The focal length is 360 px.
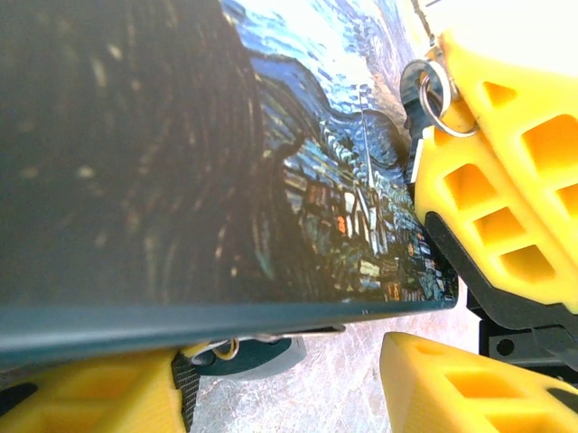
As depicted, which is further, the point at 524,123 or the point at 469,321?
the point at 469,321

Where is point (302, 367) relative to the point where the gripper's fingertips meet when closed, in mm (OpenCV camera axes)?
(7, 35, 70)

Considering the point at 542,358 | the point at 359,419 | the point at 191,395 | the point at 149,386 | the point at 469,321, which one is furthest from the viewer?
the point at 469,321

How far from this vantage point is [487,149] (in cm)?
7.7

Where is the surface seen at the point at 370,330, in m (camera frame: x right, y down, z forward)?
(0.056, 0.074, 0.232)

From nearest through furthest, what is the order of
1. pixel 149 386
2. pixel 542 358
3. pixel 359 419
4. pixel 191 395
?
pixel 149 386, pixel 191 395, pixel 542 358, pixel 359 419

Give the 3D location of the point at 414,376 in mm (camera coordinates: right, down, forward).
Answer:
(26, 32, 70)

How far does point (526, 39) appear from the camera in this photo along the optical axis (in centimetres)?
7.0

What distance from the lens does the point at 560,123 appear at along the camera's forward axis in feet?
0.230

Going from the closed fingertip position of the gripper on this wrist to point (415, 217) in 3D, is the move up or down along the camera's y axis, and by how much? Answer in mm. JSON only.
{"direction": "up", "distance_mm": 35}

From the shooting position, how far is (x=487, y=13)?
555mm

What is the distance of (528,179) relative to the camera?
7.2cm

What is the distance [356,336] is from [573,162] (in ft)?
0.551

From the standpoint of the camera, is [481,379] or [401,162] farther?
[401,162]

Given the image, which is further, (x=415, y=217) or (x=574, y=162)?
(x=415, y=217)

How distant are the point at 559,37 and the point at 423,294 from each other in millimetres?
59

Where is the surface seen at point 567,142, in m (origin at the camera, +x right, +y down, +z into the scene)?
(0.055, -0.015, 0.069)

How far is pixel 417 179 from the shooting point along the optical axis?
3.52 inches

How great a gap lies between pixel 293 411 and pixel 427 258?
0.331 feet

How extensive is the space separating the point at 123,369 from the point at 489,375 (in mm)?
73

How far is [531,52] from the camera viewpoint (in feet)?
0.218

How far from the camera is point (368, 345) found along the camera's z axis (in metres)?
0.225

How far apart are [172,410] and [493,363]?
6.7 centimetres

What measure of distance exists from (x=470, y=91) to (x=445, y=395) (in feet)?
0.190

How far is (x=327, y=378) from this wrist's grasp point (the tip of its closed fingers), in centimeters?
10.0

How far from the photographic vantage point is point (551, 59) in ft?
0.210

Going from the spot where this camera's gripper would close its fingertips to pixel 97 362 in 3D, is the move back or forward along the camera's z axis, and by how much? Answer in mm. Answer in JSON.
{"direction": "back", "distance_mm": 21}
